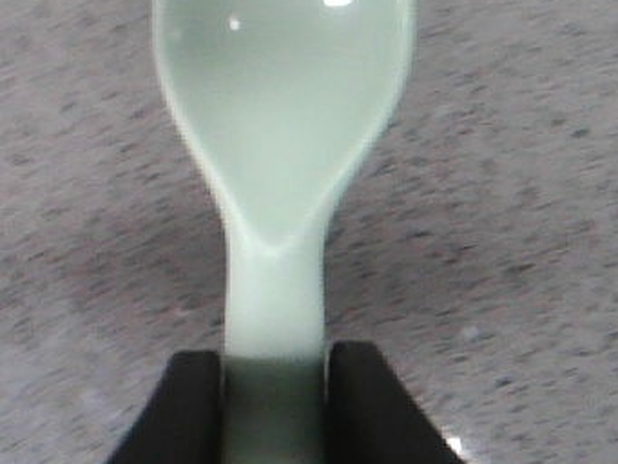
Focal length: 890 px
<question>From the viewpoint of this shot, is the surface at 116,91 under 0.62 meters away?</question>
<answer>yes</answer>
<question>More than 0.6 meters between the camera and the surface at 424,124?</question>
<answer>no</answer>
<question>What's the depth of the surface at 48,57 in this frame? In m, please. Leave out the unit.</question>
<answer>0.288</answer>
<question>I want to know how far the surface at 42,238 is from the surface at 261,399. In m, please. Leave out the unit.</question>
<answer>0.188</answer>
